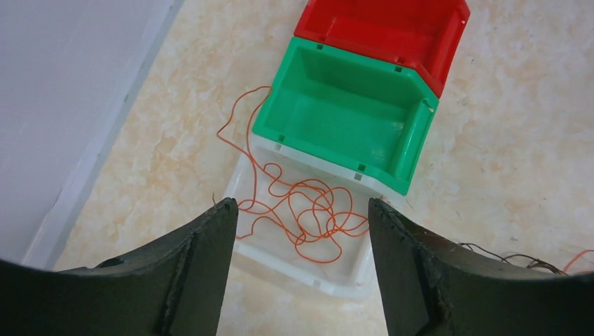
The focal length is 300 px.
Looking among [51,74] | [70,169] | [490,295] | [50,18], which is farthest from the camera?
[70,169]

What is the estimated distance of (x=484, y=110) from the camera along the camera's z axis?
37.1cm

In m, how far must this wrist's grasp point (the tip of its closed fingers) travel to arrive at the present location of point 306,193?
0.234

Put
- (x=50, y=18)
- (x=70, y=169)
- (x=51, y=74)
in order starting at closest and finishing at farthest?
(x=50, y=18), (x=51, y=74), (x=70, y=169)

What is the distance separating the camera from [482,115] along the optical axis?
0.370 metres

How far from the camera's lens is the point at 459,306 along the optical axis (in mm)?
63

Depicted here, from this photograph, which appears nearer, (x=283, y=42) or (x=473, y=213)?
(x=473, y=213)

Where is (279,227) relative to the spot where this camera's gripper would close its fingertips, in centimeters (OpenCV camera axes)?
(-2.9, 5.5, 23.0)

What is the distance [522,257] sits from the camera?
13.27 inches

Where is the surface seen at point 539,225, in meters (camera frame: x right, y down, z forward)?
(0.270, 0.065, 0.340)

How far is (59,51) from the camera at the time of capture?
0.363m

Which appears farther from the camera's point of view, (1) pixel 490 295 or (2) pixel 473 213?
(2) pixel 473 213

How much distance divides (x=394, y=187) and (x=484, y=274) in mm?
266

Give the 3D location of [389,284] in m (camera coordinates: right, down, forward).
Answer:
(0.032, 0.043, 0.111)

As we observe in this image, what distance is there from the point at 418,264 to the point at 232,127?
1.205 feet

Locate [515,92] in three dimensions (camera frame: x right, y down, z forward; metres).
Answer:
(0.263, -0.093, 0.369)

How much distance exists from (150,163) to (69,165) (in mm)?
121

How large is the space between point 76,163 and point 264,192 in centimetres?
29.1

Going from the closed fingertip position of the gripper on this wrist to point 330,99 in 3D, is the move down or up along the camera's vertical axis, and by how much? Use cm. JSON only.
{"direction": "up", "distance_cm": 11.0}

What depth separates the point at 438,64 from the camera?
0.344m

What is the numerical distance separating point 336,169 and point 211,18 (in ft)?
1.056

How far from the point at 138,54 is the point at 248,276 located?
370 millimetres

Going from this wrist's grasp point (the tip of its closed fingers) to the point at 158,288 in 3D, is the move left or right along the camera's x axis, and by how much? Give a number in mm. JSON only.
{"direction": "left", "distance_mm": 34}

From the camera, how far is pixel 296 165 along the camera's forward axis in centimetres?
37.2

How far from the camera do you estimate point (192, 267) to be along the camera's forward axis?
0.302 ft

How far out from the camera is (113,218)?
16.56 inches
